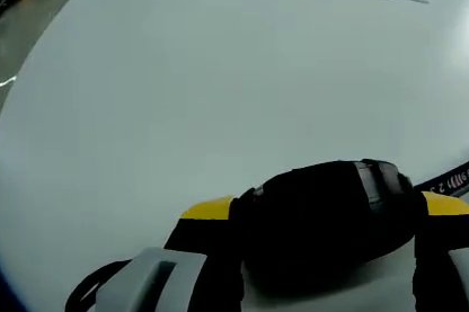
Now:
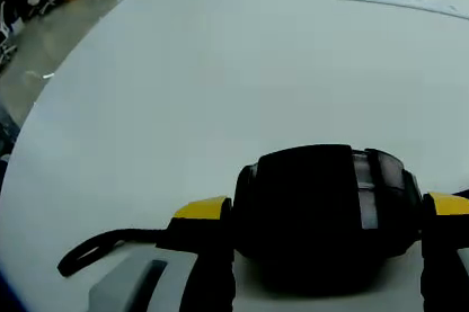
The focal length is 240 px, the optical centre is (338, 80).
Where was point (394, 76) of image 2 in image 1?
[360, 64]
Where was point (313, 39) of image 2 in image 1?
[277, 29]
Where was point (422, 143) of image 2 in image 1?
[394, 130]
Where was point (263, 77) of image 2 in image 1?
[230, 73]
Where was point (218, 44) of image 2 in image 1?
[179, 40]
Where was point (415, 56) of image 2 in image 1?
[379, 43]
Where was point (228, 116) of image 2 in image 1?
[200, 119]
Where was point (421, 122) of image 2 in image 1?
[391, 109]
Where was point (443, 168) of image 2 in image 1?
[416, 152]
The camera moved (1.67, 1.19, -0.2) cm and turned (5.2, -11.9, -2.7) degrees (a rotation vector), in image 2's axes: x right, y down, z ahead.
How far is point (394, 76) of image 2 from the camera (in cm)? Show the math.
Same point in image 1: (360, 64)
Lens distortion: small
Corrected for the turn = (360, 64) rotated by (-5.2, 11.9, 2.7) degrees = (412, 88)
Shift in x = 412 - 394 = 18 px
Pixels from centre = 412 - 338 = 74 px
Depth = (focal length * move right - pixels from centre * move ahead) / shift = (240 * 1.67 - 74 * (-0.2)) / 18 = (400.8 - (-14.8)) / 18 = 415.6 / 18 = 23.1 cm
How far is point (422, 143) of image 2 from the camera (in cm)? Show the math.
Same point in image 1: (394, 130)
Lens distortion: too large to triangulate
Depth by eye: about 17.9 cm
